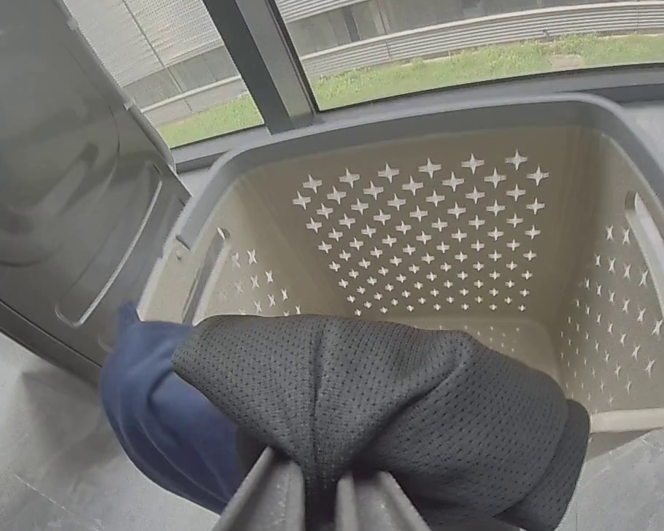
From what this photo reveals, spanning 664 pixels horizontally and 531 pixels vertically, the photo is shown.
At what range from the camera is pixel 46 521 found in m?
0.54

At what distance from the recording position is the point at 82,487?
0.57 metres

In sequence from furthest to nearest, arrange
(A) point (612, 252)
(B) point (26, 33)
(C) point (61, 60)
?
(C) point (61, 60) > (B) point (26, 33) > (A) point (612, 252)

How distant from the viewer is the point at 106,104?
1.596 ft

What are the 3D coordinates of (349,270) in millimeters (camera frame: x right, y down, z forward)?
(24, 7, 507)

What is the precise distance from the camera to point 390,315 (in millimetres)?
592

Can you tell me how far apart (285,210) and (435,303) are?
10.73 inches

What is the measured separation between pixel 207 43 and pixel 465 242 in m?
0.81

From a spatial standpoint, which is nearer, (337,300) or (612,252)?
(612,252)

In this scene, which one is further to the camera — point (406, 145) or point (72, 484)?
point (72, 484)

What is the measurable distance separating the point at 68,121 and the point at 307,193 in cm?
35.9

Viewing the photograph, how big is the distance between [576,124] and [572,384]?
307 millimetres

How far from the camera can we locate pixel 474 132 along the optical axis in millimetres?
308

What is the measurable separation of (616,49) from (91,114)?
1.11 meters

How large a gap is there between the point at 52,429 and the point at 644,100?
154.8 centimetres

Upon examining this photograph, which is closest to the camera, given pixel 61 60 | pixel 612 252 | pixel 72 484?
pixel 612 252

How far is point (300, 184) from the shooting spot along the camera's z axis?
391 millimetres

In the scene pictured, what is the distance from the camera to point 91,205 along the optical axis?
0.47 m

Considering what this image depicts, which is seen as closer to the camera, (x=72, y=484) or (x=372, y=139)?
(x=372, y=139)

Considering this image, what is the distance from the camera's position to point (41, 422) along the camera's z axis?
694 millimetres

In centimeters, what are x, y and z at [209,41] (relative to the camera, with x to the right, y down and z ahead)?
(-30.6, -56.1, 82.0)

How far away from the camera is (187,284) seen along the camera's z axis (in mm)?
323

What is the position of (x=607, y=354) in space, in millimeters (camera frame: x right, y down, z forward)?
(255, 86, 307)
